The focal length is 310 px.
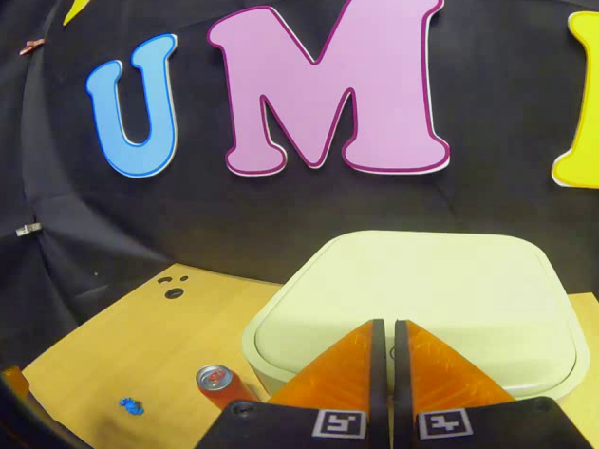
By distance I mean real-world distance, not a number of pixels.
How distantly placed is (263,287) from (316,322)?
56.7cm

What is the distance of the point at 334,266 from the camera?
0.25 m

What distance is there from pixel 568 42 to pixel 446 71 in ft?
0.56

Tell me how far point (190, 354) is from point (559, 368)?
58.0cm

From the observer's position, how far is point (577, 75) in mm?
207

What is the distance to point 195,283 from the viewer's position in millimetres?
804

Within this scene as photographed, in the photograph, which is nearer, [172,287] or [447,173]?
[447,173]

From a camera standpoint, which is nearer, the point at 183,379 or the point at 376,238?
the point at 376,238

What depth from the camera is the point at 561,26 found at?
0.18m

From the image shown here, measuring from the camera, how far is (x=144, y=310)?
0.69 meters

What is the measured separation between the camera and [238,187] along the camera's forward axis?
0.53m

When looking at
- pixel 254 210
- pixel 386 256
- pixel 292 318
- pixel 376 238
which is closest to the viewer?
pixel 292 318

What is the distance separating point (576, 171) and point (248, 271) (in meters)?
0.69

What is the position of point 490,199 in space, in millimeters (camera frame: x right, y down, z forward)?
(260, -36, 360)

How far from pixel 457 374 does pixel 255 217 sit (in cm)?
49.7

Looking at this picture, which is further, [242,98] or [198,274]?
[198,274]

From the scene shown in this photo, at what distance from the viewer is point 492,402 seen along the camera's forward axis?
2.71 inches

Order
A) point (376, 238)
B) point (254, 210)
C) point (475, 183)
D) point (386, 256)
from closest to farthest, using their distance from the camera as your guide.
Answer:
1. point (386, 256)
2. point (376, 238)
3. point (475, 183)
4. point (254, 210)

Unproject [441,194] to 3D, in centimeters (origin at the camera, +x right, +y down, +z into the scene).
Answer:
(19.5, -4.7, 38.7)

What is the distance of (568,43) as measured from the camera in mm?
190

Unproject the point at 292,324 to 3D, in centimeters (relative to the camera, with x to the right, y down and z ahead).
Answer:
(-0.7, 7.0, 18.2)

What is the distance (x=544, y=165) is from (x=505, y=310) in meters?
0.28

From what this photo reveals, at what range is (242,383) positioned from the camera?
0.35 metres
